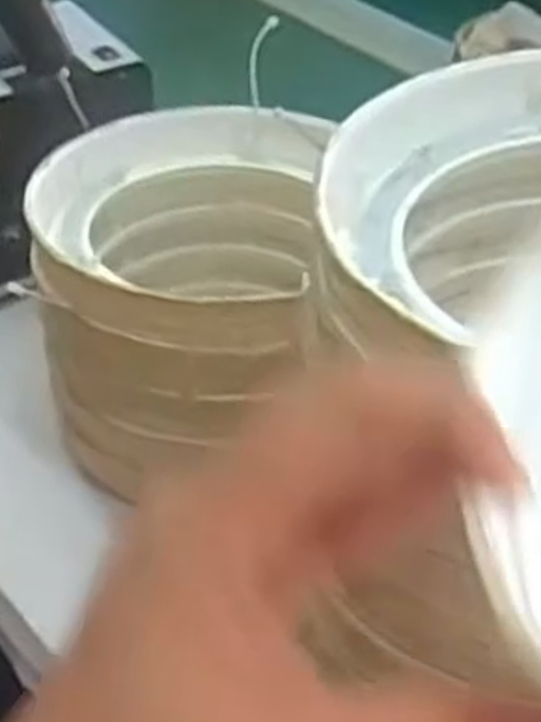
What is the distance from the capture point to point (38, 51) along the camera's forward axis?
73.5 cm

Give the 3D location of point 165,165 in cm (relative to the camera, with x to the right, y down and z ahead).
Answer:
(-6.5, -11.9, 70.5)

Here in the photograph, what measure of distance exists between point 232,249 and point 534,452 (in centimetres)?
50.7

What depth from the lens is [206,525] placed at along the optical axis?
19.4 centimetres

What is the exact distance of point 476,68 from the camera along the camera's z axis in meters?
0.48

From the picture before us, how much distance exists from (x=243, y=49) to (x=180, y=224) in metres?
0.66

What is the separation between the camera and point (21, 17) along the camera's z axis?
0.72m

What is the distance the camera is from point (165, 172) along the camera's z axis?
2.275 ft

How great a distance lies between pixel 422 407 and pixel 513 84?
0.32 m

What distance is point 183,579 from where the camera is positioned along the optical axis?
192 mm

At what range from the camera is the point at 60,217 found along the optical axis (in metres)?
0.65

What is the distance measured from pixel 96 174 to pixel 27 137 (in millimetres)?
101

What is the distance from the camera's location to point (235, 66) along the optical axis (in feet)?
4.33

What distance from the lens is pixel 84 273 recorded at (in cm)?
59.4

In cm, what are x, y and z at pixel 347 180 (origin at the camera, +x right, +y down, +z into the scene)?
(2.8, -6.6, 42.6)

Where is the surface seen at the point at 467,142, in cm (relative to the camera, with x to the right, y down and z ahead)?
(7.9, -8.7, 47.1)
